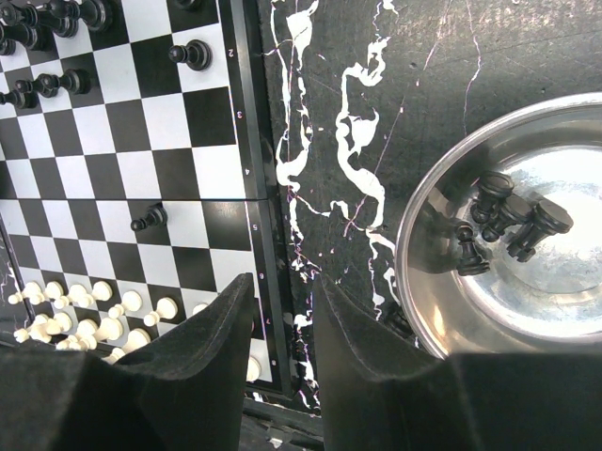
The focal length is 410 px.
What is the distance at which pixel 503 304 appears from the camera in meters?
0.211

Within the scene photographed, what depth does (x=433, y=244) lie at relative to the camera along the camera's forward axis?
20.4 cm

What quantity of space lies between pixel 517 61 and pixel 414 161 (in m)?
0.061

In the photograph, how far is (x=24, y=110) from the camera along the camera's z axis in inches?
11.44

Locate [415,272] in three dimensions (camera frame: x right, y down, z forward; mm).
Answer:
(54, 23, 194)

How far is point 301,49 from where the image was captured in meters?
0.215

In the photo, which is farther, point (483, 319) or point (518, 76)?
point (483, 319)

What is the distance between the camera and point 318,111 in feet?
0.726

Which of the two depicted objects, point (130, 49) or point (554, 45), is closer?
point (554, 45)

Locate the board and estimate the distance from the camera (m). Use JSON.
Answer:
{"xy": [168, 122], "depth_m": 0.242}

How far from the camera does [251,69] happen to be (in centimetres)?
21.6

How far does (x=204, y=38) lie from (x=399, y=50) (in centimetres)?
10.2

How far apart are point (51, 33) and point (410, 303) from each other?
0.275 metres

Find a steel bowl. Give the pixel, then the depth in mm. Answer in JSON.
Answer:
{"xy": [451, 301], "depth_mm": 210}

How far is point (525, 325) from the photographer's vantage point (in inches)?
8.20

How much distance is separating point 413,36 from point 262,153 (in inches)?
3.77

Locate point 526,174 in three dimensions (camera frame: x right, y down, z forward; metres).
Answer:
(0.104, -0.024, 0.190)

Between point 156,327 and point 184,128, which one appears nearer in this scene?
point 184,128

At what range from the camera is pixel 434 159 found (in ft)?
0.675
